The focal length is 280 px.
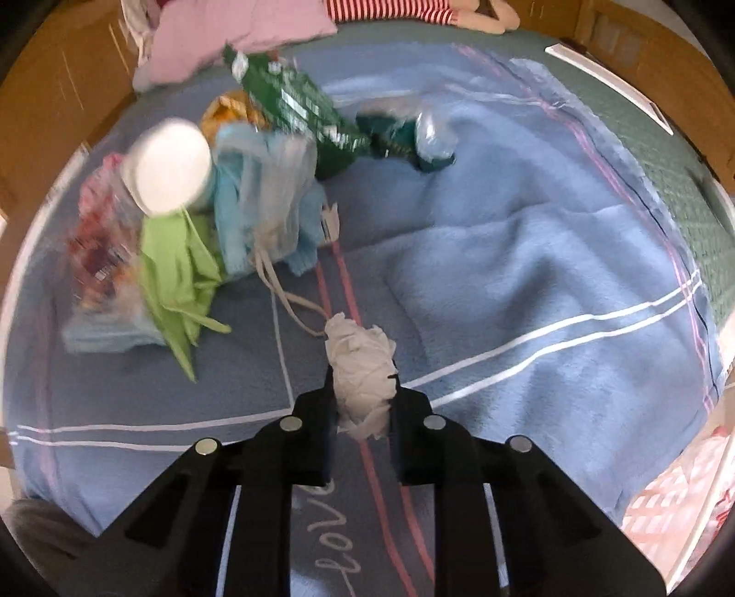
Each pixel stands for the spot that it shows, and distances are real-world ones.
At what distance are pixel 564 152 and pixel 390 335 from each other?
27.5 cm

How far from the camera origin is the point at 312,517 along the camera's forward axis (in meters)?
0.11

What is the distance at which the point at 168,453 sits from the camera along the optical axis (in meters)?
0.12

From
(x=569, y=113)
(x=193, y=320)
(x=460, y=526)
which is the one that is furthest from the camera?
(x=569, y=113)

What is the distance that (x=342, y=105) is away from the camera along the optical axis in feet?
0.83

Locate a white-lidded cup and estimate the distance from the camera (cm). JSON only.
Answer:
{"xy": [168, 166], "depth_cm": 10.9}

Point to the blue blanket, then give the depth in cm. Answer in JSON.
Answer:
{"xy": [528, 285], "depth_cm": 15.5}

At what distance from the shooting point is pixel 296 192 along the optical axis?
124 mm

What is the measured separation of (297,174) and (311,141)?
0.02 metres

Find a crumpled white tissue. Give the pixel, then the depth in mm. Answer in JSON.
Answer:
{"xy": [362, 368], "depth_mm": 104}

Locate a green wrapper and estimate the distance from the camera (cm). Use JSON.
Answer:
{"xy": [294, 108], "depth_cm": 15.6}

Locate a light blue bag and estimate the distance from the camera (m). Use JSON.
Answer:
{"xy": [257, 202], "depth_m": 0.126}

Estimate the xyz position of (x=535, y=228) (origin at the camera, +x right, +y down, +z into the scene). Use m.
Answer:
(0.123, -0.050, 0.172)

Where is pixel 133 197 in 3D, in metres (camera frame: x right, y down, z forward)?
(-0.122, -0.053, 0.106)

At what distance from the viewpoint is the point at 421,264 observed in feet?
0.54

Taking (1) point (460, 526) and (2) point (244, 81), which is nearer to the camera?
(1) point (460, 526)

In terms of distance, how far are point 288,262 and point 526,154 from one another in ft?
0.76

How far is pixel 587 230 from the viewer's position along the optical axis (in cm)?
17.1

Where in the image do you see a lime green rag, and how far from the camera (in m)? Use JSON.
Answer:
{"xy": [177, 271], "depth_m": 0.125}

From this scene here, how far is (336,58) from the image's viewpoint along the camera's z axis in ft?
1.12

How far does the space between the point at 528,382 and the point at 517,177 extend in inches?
6.43

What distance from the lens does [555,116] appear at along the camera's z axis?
252 mm
